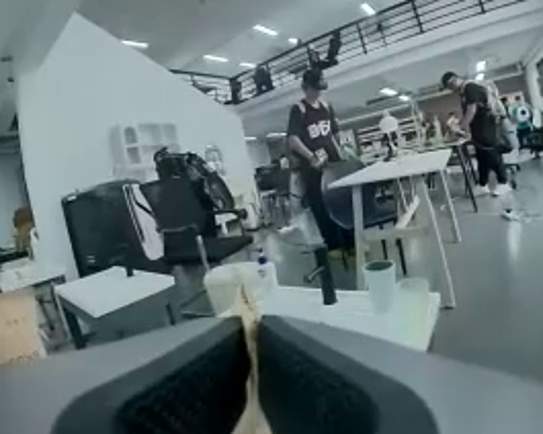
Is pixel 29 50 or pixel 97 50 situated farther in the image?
pixel 97 50

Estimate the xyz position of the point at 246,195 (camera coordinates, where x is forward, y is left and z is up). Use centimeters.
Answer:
(566.9, 45.1, 39.0)

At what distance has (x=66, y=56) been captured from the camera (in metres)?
3.062

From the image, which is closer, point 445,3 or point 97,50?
point 97,50

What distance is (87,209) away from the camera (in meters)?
2.519

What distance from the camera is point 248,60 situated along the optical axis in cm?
872.8

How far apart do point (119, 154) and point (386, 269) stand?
3795 mm

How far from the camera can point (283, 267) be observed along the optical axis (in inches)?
108.87

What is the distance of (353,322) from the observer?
2.569 feet

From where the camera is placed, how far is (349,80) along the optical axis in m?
6.068

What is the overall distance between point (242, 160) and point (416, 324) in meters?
5.427

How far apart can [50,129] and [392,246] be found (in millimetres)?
3457

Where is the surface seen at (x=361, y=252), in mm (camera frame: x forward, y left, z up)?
(1694, -495, -203)

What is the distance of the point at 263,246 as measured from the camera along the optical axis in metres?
3.594

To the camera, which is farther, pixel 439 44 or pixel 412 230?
pixel 439 44

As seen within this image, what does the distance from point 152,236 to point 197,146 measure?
2.443 m

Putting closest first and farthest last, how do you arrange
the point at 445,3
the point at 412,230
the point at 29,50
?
the point at 412,230, the point at 29,50, the point at 445,3

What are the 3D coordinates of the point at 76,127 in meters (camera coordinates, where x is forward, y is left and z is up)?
(3.075, 2.221, 0.964)

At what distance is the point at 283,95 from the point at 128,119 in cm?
424.0

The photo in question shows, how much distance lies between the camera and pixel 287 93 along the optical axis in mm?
6956

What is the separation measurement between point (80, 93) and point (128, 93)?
2.570ft

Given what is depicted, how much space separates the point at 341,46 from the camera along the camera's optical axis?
20.819 ft

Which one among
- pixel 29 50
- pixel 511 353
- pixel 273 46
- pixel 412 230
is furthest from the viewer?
pixel 273 46
